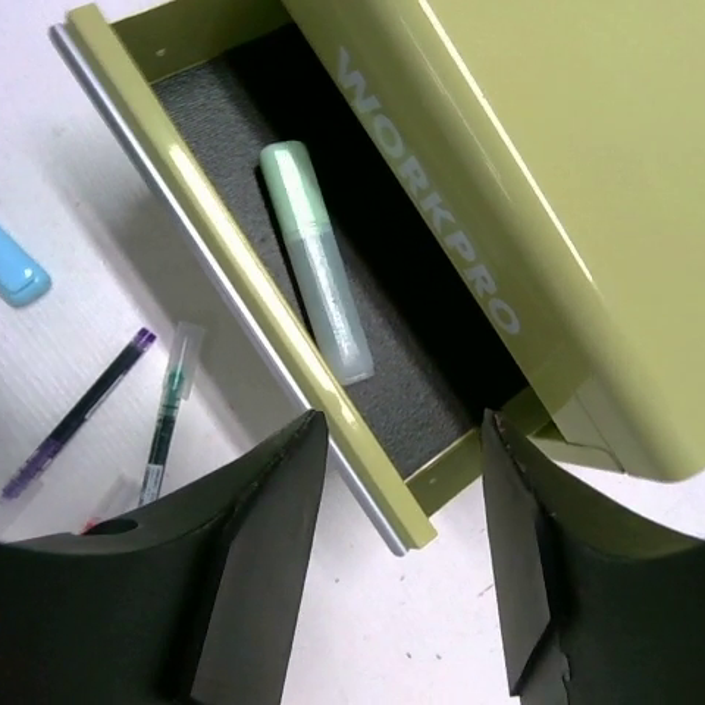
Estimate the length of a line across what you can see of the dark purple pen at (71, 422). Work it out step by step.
Real span ≈ 11.6 cm
Edge pixels: (5, 501), (149, 331)
Span in pixels = sqrt((149 - 5)^2 + (501 - 331)^2) = 223 px
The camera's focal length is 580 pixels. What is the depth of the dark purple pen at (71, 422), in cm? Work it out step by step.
Depth = focal length * real span / span in pixels = 580 * 11.6 / 223 = 30.2 cm
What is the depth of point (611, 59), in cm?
20.8
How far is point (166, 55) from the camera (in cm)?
24.8
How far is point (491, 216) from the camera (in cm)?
20.4
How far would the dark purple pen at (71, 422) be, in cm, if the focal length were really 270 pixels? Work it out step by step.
Depth = focal length * real span / span in pixels = 270 * 11.6 / 223 = 14.0 cm
